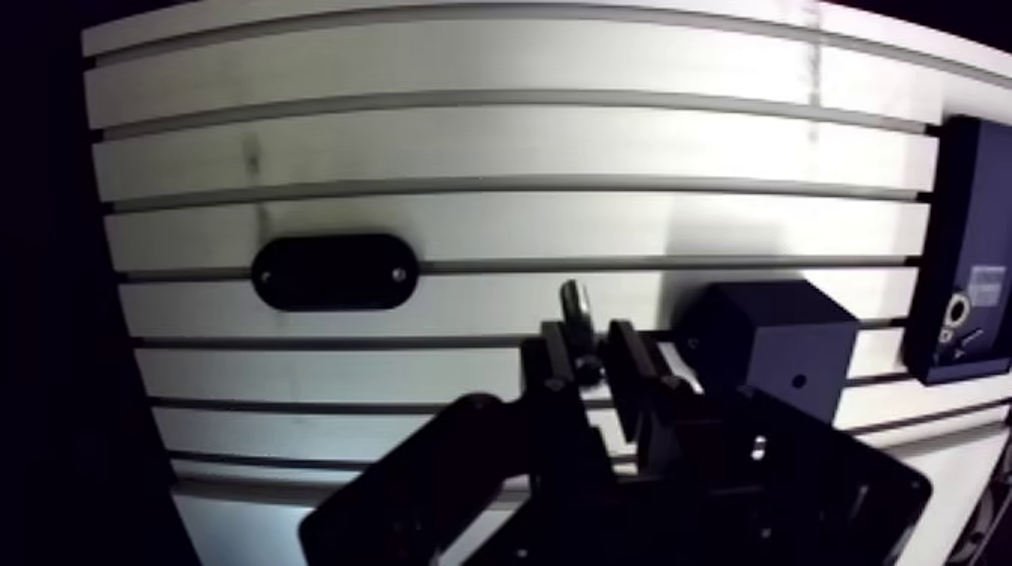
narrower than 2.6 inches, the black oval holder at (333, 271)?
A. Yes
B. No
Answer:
A
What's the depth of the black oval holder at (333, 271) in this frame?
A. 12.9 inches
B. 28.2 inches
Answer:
A
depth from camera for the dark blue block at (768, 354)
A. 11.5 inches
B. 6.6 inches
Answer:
A
